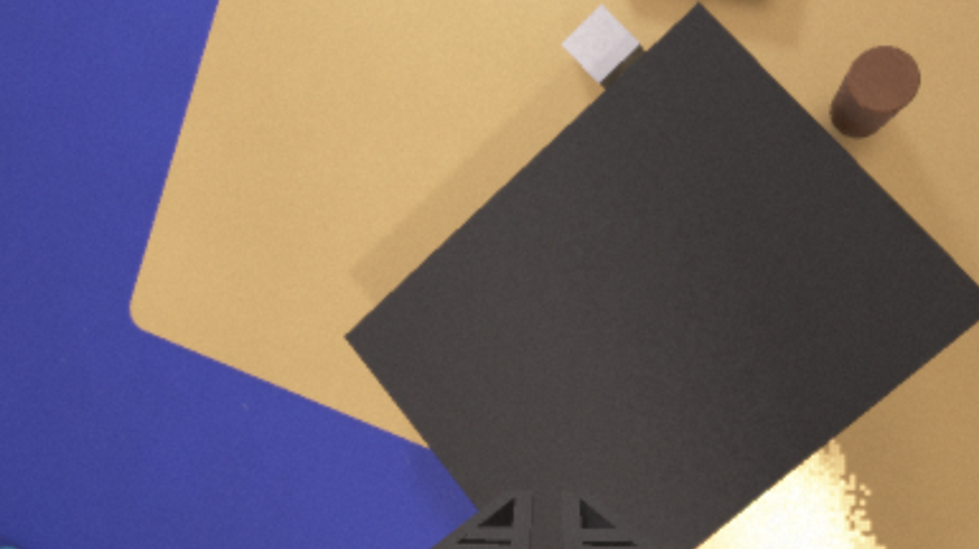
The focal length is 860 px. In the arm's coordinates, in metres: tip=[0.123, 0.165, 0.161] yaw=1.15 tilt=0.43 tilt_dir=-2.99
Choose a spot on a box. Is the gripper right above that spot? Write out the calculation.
Box: at (664, 306)
Where the gripper would land: (683, 331)
Offset right in the picture ≈ -0.008 m
Offset up in the picture ≈ 0.011 m
Picture right, in the arm's axes = (cos(yaw), sin(yaw)) = (cos(1.15), sin(1.15)) = (0.408, 0.913)
Picture up, in the arm's axes = (-sin(yaw), cos(yaw)) = (-0.913, 0.408)
Move = offset right × picture right + offset up × picture up = -0.008 × (0.408, 0.913) + 0.011 × (-0.913, 0.408) = (-0.013, -0.003) m
New position = tip + move = (0.123, 0.165) + (-0.013, -0.003) = (0.110, 0.162) m
Distance to move = √((-0.013)² + (-0.003)²) = 0.013 m
Lined up (within 0.02 m)? 0.013 < 0.02, so yes
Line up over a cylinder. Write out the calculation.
Cylinder: at (873, 90)
Where the gripper would land: (683, 331)
Offset right in the picture ≈ 0.075 m
Offset up in the picture ≈ 0.098 m
Picture right, in the arm's axes = (cos(yaw), sin(yaw)) = (cos(1.15), sin(1.15)) = (0.408, 0.913)
Picture up, in the arm's axes = (-sin(yaw), cos(yaw)) = (-0.913, 0.408)
Move = offset right × picture right + offset up × picture up = 0.075 × (0.408, 0.913) + 0.098 × (-0.913, 0.408) = (-0.059, 0.108) m
New position = tip + move = (0.123, 0.165) + (-0.059, 0.108) = (0.064, 0.273) m
Distance to move = √((-0.059)² + 0.108²) = 0.123 m
Already lined up (within 0.02 m)? 0.123 ≥ 0.02, so no
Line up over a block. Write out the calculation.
Block: at (603, 47)
Where the gripper would land: (683, 331)
Offset right in the picture ≈ -0.041 m
Offset up in the picture ≈ 0.134 m
Picture right, in the arm's axes = (cos(yaw), sin(yaw)) = (cos(1.15), sin(1.15)) = (0.408, 0.913)
Picture up, in the arm's axes = (-sin(yaw), cos(yaw)) = (-0.913, 0.408)
Move = offset right × picture right + offset up × picture up = -0.041 × (0.408, 0.913) + 0.134 × (-0.913, 0.408) = (-0.139, 0.017) m
New position = tip + move = (0.123, 0.165) + (-0.139, 0.017) = (-0.016, 0.182) m
Distance to move = √((-0.139)² + 0.017²) = 0.140 m
Already lined up (within 0.02 m)? 0.140 ≥ 0.02, so no
